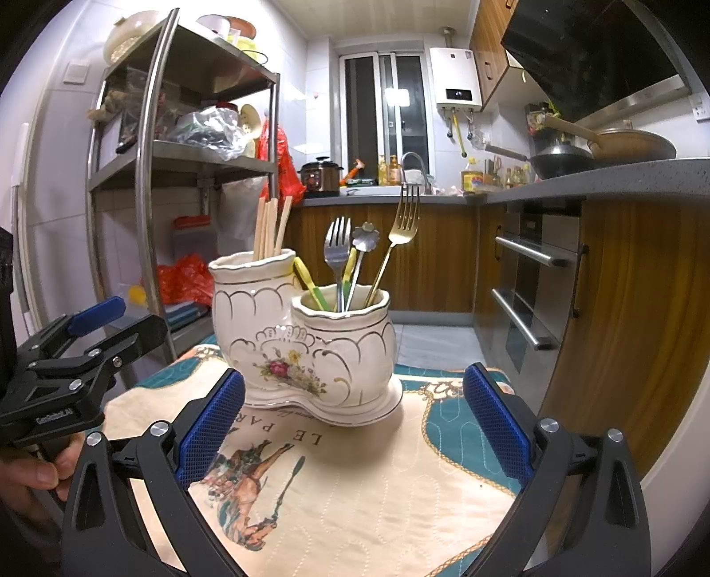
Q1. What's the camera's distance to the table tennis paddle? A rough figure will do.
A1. I don't see the table tennis paddle anywhere in the frame.

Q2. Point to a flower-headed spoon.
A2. x=365, y=238

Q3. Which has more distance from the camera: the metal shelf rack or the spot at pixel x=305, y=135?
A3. The spot at pixel x=305, y=135 is the farther one.

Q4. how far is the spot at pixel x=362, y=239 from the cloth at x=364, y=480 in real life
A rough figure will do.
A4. I'd say 21 cm.

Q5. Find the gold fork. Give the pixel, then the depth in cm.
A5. x=402, y=222, 26 cm

